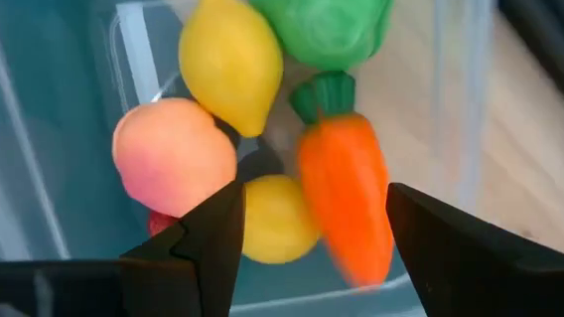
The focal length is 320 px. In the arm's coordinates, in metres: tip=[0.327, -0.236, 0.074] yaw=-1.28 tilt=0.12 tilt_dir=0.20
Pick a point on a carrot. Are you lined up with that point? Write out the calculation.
Carrot: pixel (341, 159)
Going straight down, the gripper lands at: (306, 166)
Offset right in the image: about 0.014 m
Offset up in the image: about 0.004 m
Image right, in the arm's axes = (cos(yaw), sin(yaw)) = (cos(-1.28), sin(-1.28)) = (0.287, -0.958)
Image up, in the arm's axes = (-sin(yaw), cos(yaw)) = (0.958, 0.287)
Move = offset right * image right + offset up * image up = 0.014 * (0.287, -0.958) + 0.004 * (0.958, 0.287) = (0.008, -0.012) m
New position = tip + move = (0.327, -0.236) + (0.008, -0.012) = (0.335, -0.248) m
Distance to move = sqrt(0.008^2 + (-0.012)^2) = 0.014 m
Lined up (within 0.02 m)? 0.014 < 0.02, so yes
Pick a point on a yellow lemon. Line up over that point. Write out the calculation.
Yellow lemon: pixel (230, 57)
Going straight down, the gripper lands at: (306, 166)
Offset right in the image: about -0.030 m
Offset up in the image: about 0.046 m
Image right, in the arm's axes = (cos(yaw), sin(yaw)) = (cos(-1.28), sin(-1.28)) = (0.287, -0.958)
Image up, in the arm's axes = (-sin(yaw), cos(yaw)) = (0.958, 0.287)
Move = offset right * image right + offset up * image up = -0.030 * (0.287, -0.958) + 0.046 * (0.958, 0.287) = (0.035, 0.042) m
New position = tip + move = (0.327, -0.236) + (0.035, 0.042) = (0.362, -0.194) m
Distance to move = sqrt(0.035^2 + 0.042^2) = 0.055 m
Already lined up (within 0.02 m)? 0.055 >= 0.02, so no
